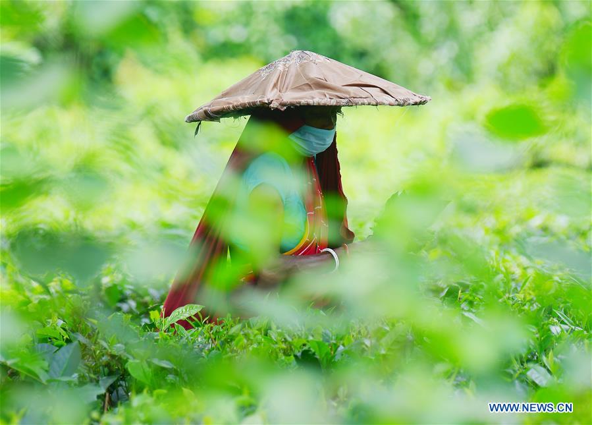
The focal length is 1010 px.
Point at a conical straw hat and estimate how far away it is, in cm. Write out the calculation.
Location: (305, 87)
Opposite edges: (185, 119), (430, 97)
Span in the image = √((430 - 185)² + (119 - 97)²) = 246 px
Physical span ≈ 62.9 cm
Depth = focal length · physical span / span in the image = 1010 · 62.9 / 246 = 258.2 cm
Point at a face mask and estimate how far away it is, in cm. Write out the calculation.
Location: (312, 140)
Opposite edges: (290, 139), (332, 138)
Span in the image = √((332 - 290)² + (139 - 138)²) = 42 px
Physical span ≈ 11.5 cm
Depth = focal length · physical span / span in the image = 1010 · 11.5 / 42 = 276.5 cm
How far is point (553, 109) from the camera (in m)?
1.58
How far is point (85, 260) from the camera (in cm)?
167.0
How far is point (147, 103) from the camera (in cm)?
163.6
